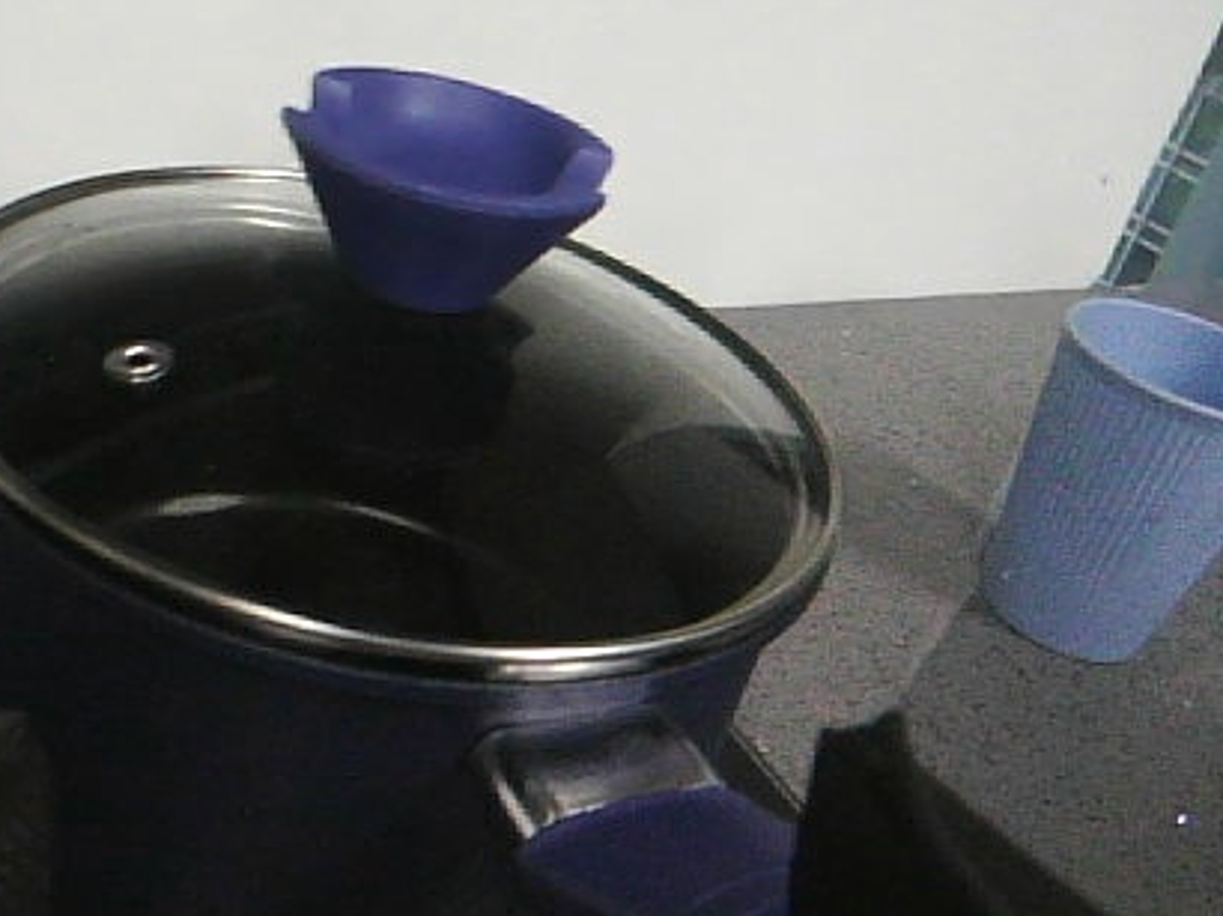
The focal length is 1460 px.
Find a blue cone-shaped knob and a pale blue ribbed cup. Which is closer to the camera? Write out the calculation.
Blue cone-shaped knob: at (439, 219), depth ≈ 22.7 cm
Pale blue ribbed cup: at (1167, 422), depth ≈ 43.9 cm
Depths: 22.7 < 43.9
Closer to the camera: blue cone-shaped knob
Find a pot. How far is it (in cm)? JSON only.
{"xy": [386, 720], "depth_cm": 20.8}
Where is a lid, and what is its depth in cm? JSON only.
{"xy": [174, 389], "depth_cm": 23.9}
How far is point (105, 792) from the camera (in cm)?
23.1
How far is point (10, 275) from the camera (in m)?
0.262
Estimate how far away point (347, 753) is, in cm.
21.2
